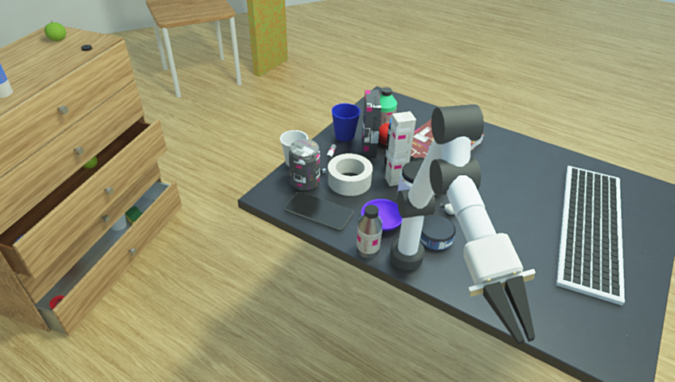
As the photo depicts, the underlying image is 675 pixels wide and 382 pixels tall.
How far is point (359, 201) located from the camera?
123.0 centimetres

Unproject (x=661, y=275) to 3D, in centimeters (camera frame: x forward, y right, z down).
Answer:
(107.3, 70.7, 18.5)

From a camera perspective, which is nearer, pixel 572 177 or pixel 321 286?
pixel 572 177

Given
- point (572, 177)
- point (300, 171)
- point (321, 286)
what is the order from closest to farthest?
point (300, 171)
point (572, 177)
point (321, 286)

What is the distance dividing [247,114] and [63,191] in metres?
1.225

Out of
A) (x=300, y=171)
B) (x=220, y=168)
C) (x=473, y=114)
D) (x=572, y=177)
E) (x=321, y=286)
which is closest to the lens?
(x=473, y=114)

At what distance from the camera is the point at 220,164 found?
98.24 inches

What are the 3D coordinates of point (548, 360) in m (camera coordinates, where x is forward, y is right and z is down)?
(0.930, 0.399, 0.321)

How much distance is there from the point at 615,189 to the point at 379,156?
0.615 metres

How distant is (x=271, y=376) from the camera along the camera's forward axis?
5.392 feet

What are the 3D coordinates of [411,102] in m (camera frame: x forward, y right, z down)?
(1.600, 0.242, -0.288)

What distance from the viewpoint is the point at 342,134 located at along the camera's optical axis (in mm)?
1404

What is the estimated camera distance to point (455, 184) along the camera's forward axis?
28.70 inches

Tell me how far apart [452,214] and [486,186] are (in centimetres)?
16.0

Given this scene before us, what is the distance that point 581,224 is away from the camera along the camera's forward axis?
1.165 metres

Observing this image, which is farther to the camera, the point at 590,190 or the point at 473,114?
the point at 590,190

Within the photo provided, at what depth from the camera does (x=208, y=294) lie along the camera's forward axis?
6.196 ft

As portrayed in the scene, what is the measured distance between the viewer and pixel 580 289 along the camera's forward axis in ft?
3.361

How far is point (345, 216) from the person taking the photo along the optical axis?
117.6 centimetres

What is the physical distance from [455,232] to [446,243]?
2.67 inches

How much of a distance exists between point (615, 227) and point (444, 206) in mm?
399

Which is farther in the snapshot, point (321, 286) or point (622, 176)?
point (321, 286)

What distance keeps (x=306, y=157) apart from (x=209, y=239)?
106.9cm
